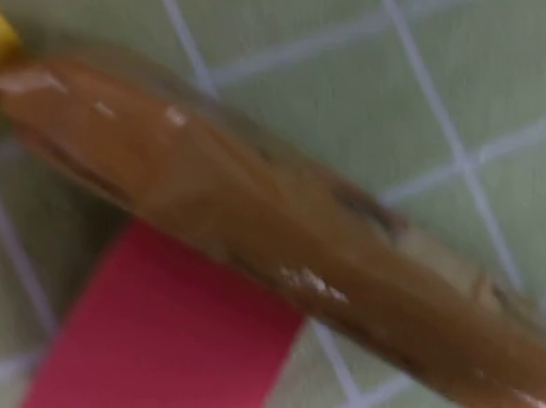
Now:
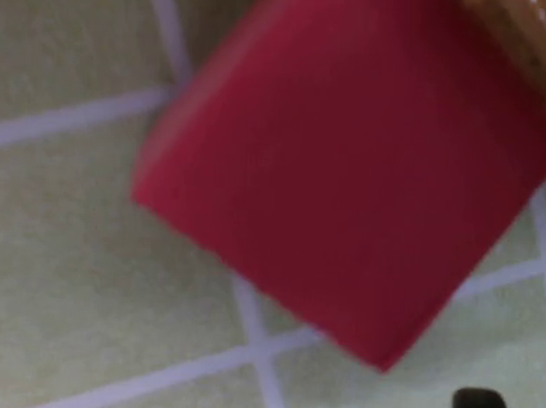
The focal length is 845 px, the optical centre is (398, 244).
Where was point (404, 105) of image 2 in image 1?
[177, 310]
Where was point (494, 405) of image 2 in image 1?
on the gripper
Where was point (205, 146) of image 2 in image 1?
[52, 364]
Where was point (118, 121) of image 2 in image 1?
[13, 376]
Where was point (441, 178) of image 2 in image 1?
[212, 349]
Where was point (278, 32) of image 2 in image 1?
[86, 286]
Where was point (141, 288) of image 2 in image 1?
out of view
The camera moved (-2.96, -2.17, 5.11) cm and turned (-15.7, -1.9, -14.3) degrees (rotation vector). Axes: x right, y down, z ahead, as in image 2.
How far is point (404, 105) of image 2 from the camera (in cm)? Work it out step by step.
Same point in image 1: (177, 310)
Lens distortion: small
With the camera's turn undone = (177, 310) rotated by (15.7, 1.9, 14.3) degrees = (221, 24)
Parallax in x = 221 − 404 = -183 px
Pixels from centre = 221 − 398 = -177 px
Depth = (focal length × move right − pixels from centre × move ahead) ÷ parallax = (845 × (-2.96) − (-177) × 5.11) ÷ (-183) = (-2501.2 − (-904.47)) ÷ (-183) = -1596.73 ÷ (-183) = 8.7 cm
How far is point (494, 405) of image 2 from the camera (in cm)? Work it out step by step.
Same point in image 1: it moves with the camera, so can't triangulate
Estimated depth ≈ 10.5 cm
